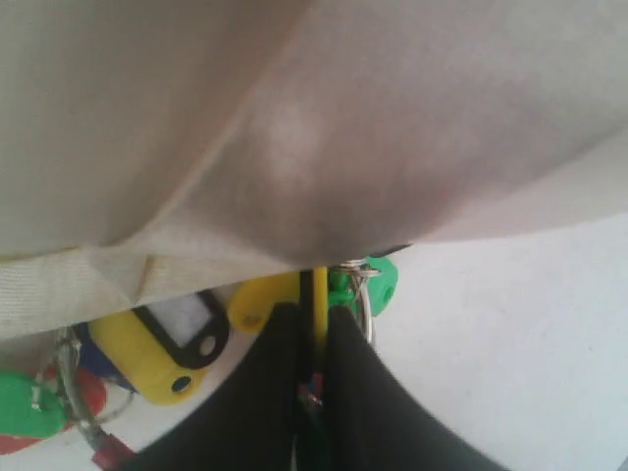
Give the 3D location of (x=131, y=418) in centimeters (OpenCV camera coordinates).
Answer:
(-5.9, 6.7, 15.9)

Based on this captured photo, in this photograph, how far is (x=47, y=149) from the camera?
126 millimetres

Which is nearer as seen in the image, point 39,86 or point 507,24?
point 39,86

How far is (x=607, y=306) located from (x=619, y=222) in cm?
4.9

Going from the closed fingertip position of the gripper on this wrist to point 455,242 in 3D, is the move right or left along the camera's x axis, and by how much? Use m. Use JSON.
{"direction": "right", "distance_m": 0.060}

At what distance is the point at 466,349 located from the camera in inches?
8.82

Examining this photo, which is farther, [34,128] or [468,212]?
[468,212]

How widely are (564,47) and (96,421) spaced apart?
213 mm

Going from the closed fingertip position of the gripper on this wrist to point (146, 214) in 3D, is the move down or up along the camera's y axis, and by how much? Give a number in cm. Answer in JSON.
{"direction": "up", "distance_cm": 3.2}

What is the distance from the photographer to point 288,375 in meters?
0.08

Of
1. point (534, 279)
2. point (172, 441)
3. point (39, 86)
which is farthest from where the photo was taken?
point (534, 279)

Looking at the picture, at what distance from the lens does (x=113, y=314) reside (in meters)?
0.14

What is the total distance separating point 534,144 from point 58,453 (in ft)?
0.67

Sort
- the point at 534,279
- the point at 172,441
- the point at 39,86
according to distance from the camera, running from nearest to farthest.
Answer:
the point at 172,441 < the point at 39,86 < the point at 534,279

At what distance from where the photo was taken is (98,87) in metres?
0.13

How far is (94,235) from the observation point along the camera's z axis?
136 millimetres

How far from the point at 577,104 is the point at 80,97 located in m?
0.19

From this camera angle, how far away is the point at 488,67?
0.594 ft

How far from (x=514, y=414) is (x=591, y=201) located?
117mm

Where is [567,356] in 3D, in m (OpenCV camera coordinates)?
(0.135, 0.076, 0.259)

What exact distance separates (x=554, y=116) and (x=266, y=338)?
163mm

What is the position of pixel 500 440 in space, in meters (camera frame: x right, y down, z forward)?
(0.099, 0.119, 0.257)

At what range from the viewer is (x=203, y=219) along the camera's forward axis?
146 mm

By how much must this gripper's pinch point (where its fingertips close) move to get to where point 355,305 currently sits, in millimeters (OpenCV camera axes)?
(15, -1, 43)

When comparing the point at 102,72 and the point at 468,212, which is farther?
the point at 468,212

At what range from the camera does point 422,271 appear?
0.20m

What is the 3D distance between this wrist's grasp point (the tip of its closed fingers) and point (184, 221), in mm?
54
